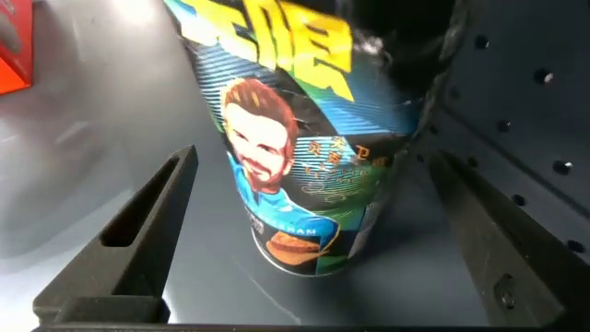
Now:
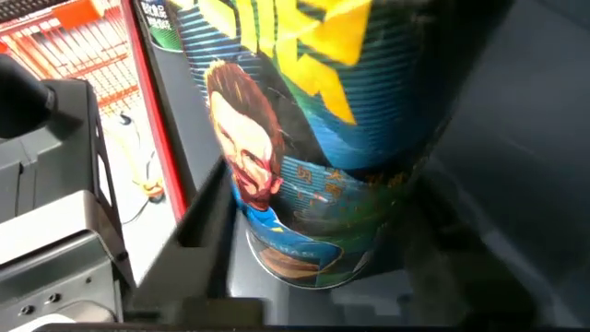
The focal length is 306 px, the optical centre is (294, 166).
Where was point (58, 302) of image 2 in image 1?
out of view
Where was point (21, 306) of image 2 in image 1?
out of view
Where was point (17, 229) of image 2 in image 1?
out of view
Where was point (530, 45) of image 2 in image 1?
hidden
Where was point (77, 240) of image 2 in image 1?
out of view
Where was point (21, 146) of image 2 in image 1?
out of view
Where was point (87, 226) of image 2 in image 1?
out of view
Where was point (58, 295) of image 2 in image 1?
out of view
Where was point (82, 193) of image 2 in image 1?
out of view
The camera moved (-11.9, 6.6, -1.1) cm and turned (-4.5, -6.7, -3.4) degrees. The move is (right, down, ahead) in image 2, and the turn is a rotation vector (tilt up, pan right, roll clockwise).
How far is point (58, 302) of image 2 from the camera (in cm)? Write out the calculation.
Match in image 1: out of view, so can't triangulate
Depth by eye ≈ 30.7 cm
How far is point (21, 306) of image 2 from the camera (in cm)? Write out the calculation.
Match in image 1: out of view, so can't triangulate
Depth by eye ≈ 30.6 cm
